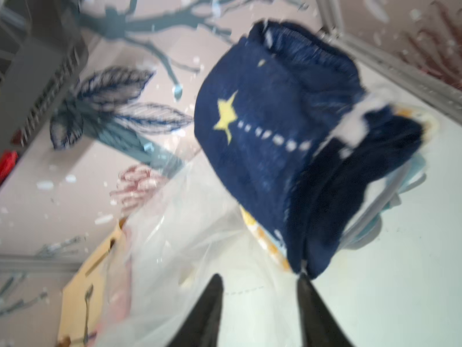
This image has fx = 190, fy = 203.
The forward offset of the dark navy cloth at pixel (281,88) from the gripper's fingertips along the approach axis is 18.2 centimetres.
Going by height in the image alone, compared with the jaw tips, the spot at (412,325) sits lower.
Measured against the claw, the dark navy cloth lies right.
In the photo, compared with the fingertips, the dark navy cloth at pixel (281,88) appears higher.
